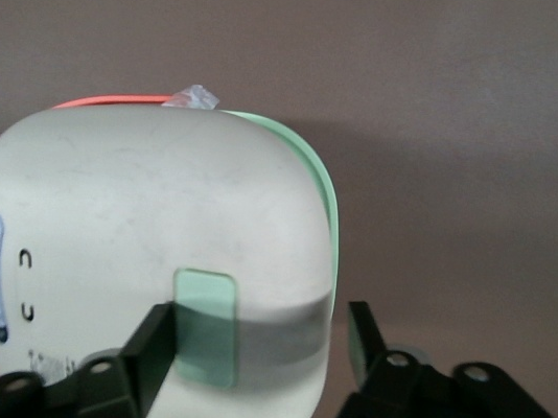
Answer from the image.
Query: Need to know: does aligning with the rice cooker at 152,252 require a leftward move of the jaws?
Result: yep
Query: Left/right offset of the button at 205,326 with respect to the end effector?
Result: 2.0 centimeters to the left
